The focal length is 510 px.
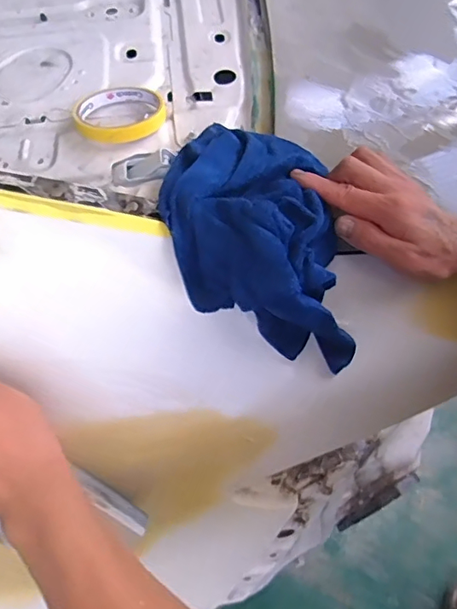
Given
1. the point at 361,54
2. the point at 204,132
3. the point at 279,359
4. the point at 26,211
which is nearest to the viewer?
the point at 26,211

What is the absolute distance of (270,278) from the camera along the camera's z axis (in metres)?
0.380

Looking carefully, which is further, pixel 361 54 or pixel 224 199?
pixel 361 54

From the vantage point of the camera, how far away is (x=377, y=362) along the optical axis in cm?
44.5

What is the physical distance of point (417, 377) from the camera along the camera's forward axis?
18.00 inches

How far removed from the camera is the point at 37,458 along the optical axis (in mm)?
355

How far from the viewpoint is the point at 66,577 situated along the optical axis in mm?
323

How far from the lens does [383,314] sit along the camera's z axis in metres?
0.446

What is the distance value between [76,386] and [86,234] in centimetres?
11.7

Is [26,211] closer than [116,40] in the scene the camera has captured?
Yes

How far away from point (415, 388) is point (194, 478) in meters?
0.209

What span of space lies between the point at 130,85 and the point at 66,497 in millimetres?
397

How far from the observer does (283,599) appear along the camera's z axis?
1248mm

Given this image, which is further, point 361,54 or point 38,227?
point 361,54

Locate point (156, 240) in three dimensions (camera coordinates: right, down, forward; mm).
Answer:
(-56, -52, 403)

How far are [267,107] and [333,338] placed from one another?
9.70 inches

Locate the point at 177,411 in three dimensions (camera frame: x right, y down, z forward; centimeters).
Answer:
(-4.0, 8.4, 42.8)

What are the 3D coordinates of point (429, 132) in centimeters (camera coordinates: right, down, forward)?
(21.3, -18.3, 50.9)

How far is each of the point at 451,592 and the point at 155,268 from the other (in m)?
1.204

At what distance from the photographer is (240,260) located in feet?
1.255

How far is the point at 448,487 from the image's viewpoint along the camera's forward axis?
4.281 feet

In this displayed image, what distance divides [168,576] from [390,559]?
2.678 feet

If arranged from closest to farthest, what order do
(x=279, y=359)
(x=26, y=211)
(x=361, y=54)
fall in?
(x=26, y=211) → (x=279, y=359) → (x=361, y=54)
